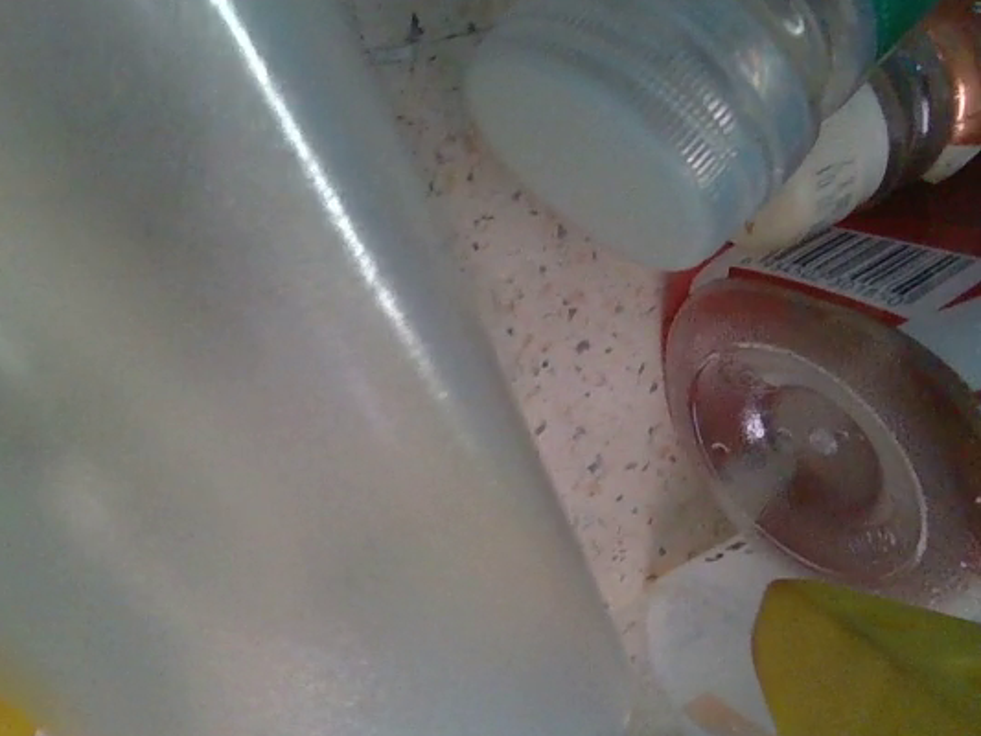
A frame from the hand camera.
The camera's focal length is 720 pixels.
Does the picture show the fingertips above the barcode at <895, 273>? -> No.
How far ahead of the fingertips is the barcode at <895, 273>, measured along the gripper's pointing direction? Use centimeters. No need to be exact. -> About 4 cm, forward only.
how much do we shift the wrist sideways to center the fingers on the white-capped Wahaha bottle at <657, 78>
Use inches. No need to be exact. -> That's 1 in to the right.
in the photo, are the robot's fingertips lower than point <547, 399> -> Yes.
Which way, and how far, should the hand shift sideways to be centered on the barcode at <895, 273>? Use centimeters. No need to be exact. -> 7 cm to the right, approximately.
